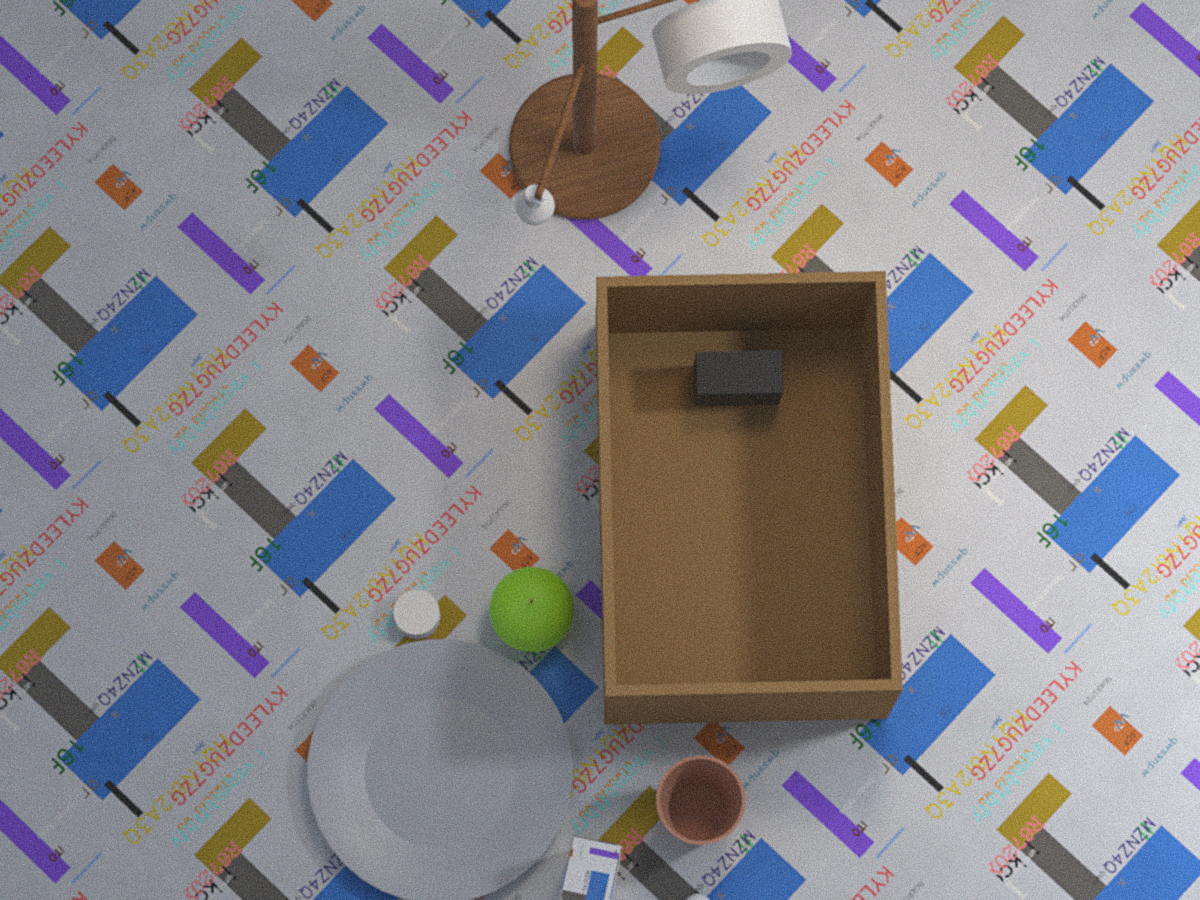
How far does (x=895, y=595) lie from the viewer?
3180 millimetres

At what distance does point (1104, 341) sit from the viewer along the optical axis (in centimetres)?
340.8

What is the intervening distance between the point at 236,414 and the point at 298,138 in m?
0.276

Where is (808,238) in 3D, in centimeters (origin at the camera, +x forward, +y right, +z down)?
(342.9, 19.8, -20.1)

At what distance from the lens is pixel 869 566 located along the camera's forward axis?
132.11 inches

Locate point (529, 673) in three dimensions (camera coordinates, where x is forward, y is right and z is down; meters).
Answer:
(3.314, -0.065, 0.205)

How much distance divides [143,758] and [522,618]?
37.4cm

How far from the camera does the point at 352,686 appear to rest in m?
3.312

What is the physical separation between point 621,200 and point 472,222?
14.3 cm

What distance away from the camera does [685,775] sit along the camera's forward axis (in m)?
3.266

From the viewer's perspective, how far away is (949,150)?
344.9cm

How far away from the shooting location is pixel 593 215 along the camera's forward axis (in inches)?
134.65

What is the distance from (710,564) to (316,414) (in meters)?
0.395

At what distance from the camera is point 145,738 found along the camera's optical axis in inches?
130.68
